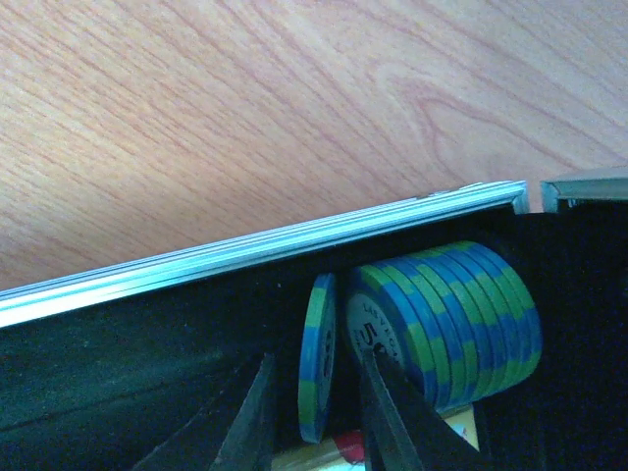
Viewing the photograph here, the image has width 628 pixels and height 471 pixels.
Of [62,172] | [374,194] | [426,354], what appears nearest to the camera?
[426,354]

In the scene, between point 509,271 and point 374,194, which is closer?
point 509,271

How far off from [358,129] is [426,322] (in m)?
0.064

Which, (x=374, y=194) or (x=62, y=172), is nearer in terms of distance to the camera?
(x=62, y=172)

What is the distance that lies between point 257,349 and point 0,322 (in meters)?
0.057

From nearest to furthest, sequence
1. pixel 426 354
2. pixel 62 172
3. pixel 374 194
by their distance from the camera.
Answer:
pixel 426 354
pixel 62 172
pixel 374 194

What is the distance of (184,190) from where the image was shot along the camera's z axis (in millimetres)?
108

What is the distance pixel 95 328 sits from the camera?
9.8 cm

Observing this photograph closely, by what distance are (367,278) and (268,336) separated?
0.112 feet

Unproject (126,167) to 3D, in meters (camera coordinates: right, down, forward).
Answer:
(-0.051, -0.018, 0.104)

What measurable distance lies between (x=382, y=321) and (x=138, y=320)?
6.2cm

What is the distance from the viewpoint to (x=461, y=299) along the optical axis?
0.084 m

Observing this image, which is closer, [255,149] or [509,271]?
[509,271]

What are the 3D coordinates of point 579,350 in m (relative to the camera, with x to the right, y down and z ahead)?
(0.062, 0.027, 0.090)

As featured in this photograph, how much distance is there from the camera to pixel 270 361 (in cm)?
8.4

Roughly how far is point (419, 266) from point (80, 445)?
0.096m

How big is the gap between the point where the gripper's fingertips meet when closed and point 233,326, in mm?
26

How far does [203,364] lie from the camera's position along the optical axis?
10.3 centimetres

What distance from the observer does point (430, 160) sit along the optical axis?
12.5cm

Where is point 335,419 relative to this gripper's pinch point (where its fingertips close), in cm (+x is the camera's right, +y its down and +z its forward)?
(0.4, 1.4, 0.5)

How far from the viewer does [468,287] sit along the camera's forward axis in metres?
0.086

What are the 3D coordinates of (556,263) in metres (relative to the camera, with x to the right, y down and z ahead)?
(0.056, 0.007, 0.087)

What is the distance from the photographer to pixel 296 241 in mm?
83

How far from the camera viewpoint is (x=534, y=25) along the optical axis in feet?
0.427

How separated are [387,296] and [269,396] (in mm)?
34

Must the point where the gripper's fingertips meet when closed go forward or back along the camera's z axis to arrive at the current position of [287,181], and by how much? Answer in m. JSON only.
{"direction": "forward", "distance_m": 0.019}

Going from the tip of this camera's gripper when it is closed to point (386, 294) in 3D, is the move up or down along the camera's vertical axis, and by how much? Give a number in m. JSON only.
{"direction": "up", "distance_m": 0.021}
